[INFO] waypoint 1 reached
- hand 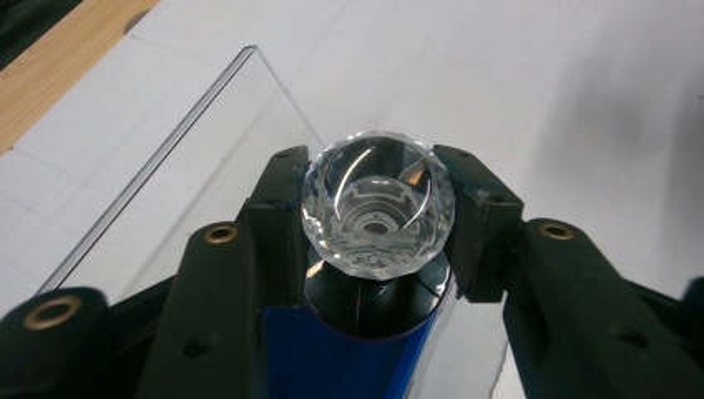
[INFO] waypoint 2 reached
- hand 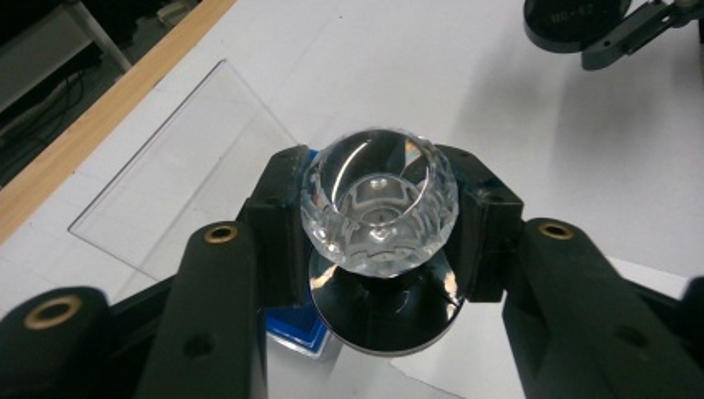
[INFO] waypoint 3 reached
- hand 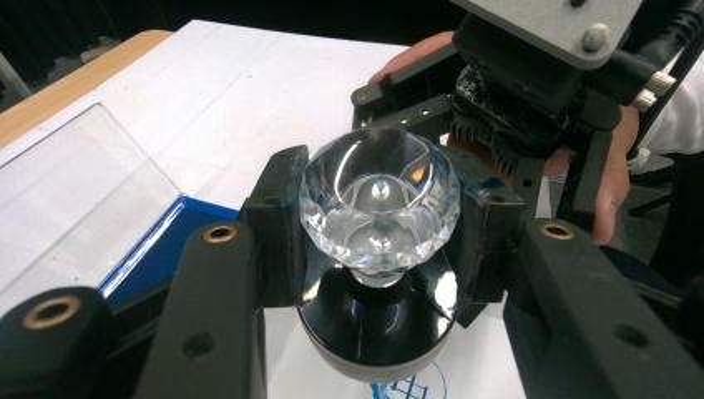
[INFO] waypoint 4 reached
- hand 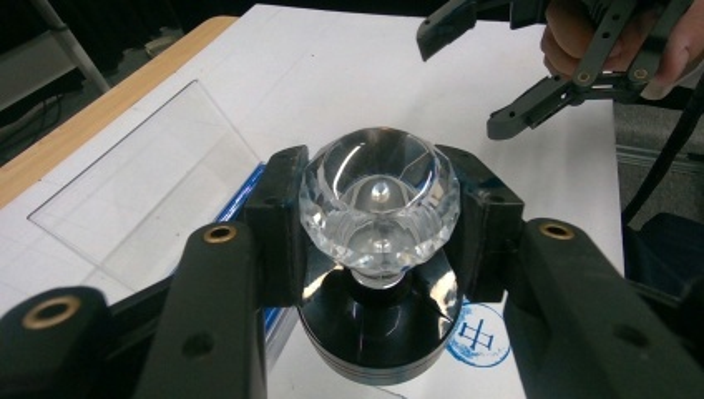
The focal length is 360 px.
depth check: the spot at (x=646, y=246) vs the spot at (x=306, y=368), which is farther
spot at (x=646, y=246)
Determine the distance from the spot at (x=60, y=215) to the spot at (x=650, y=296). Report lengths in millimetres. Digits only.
256
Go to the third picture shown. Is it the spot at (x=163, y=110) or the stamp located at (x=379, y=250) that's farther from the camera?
spot at (x=163, y=110)
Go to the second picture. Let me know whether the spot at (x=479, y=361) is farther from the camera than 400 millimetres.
No
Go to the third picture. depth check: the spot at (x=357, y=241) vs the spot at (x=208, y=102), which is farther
spot at (x=208, y=102)
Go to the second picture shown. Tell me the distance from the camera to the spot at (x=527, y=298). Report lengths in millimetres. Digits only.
72
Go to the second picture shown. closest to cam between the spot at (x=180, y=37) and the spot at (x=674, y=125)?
spot at (x=674, y=125)
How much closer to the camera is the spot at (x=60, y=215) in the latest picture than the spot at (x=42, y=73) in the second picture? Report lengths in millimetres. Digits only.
1190
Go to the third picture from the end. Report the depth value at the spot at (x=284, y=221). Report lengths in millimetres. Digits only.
79
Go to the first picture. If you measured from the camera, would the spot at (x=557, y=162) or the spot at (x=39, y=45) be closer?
spot at (x=557, y=162)
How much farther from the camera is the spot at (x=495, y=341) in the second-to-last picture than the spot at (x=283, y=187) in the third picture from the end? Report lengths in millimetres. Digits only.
130
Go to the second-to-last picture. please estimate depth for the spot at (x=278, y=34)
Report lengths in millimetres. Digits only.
509
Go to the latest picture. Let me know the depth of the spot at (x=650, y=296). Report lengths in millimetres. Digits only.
68
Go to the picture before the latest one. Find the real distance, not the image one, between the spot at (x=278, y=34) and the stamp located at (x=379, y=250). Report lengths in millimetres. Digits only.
511
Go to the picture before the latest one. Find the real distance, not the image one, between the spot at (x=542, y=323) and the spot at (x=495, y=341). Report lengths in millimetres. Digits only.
170
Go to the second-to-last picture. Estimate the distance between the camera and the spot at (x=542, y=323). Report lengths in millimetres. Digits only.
65
